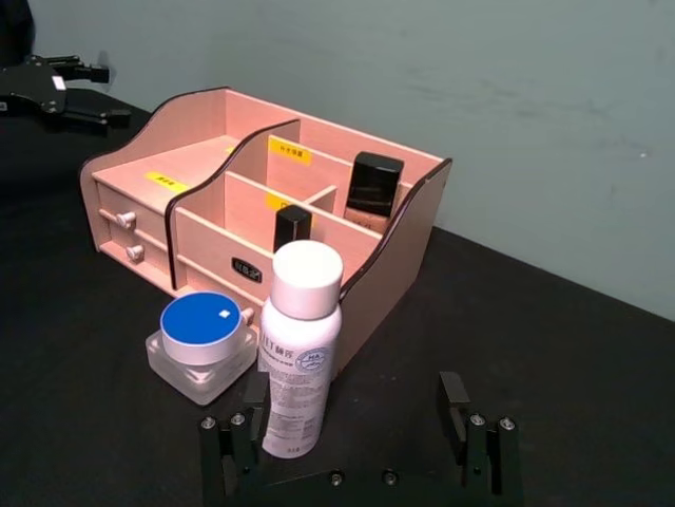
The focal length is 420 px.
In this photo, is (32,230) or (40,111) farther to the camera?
(32,230)

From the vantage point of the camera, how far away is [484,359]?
36.1 centimetres

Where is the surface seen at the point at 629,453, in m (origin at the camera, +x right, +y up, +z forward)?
(0.218, -0.148, 0.304)

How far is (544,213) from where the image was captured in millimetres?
490

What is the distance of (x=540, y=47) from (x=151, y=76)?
64.2 centimetres

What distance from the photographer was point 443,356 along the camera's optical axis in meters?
0.358

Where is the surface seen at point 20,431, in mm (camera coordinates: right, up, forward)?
(-198, -112, 260)

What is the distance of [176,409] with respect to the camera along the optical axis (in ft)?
0.940

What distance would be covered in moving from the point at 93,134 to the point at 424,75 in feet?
1.215

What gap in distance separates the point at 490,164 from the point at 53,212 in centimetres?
50.8

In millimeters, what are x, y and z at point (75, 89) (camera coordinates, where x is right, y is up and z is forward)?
(-529, 335, 838)

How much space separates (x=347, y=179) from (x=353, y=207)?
47 mm

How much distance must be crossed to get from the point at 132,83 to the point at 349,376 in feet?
2.403

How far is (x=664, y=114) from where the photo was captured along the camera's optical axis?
0.394 meters

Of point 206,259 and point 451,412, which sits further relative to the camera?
point 206,259

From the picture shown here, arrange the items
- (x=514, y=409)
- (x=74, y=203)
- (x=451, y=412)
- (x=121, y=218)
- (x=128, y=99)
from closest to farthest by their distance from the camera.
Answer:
(x=451, y=412) → (x=514, y=409) → (x=121, y=218) → (x=74, y=203) → (x=128, y=99)

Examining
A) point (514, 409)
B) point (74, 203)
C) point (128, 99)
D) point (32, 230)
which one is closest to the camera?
point (514, 409)

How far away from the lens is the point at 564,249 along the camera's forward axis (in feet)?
1.622

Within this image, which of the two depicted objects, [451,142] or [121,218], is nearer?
[121,218]

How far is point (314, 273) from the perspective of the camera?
0.200 metres

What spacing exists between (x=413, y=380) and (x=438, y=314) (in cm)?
9.1

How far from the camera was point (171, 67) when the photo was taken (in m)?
0.710

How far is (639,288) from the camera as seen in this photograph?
1.541 feet
